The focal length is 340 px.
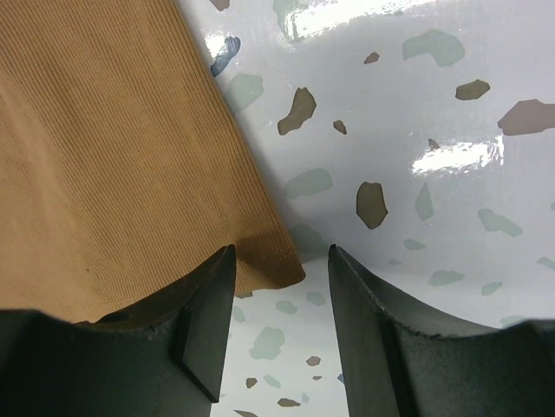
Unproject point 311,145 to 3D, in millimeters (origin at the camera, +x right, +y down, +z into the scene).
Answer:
(11, -27, 133)

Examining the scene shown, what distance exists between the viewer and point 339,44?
0.117 meters

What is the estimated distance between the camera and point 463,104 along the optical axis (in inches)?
4.59

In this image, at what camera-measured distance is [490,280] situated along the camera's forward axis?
0.142 m

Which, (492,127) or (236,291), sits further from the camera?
(236,291)

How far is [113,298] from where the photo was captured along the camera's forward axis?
17.9 cm

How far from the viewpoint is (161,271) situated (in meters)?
0.167

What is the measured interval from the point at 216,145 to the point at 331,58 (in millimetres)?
55

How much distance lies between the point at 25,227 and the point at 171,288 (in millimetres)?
132

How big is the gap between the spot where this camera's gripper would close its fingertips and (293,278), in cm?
1.6

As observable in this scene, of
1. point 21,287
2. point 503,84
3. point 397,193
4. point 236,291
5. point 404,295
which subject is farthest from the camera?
point 21,287

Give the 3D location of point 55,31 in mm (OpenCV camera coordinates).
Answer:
(-89, -70, 130)

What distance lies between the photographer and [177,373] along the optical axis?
0.231 ft

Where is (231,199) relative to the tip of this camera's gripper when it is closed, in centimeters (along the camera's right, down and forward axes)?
(-2.1, -2.4, -0.4)

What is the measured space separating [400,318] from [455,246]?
0.265ft

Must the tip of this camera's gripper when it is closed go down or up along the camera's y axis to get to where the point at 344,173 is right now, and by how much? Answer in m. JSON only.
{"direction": "up", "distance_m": 0.034}

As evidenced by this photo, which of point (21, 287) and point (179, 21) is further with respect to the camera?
point (21, 287)

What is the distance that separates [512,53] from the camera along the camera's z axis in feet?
0.354

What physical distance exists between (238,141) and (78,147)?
7.2cm

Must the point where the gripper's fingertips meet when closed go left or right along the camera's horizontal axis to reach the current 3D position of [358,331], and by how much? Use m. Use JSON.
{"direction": "right", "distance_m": 0.021}

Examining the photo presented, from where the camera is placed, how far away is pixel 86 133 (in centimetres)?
14.4

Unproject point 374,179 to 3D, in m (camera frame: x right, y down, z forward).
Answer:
(0.035, -0.013, 0.134)

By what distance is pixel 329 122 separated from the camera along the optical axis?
0.128 metres

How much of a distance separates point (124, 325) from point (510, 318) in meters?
0.155

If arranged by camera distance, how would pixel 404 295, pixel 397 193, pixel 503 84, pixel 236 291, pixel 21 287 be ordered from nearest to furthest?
1. pixel 404 295
2. pixel 503 84
3. pixel 397 193
4. pixel 236 291
5. pixel 21 287

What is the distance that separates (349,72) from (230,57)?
0.044 metres
